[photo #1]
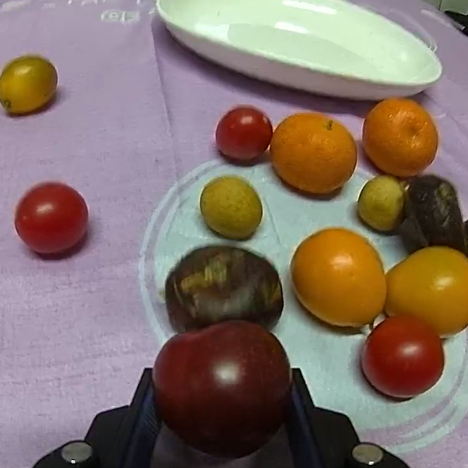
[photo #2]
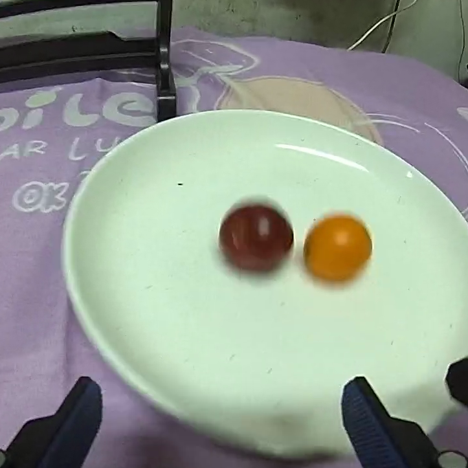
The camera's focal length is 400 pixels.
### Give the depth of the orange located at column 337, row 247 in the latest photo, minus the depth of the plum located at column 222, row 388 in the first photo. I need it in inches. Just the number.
4.5

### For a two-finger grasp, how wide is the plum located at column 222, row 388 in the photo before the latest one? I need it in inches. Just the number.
1.4

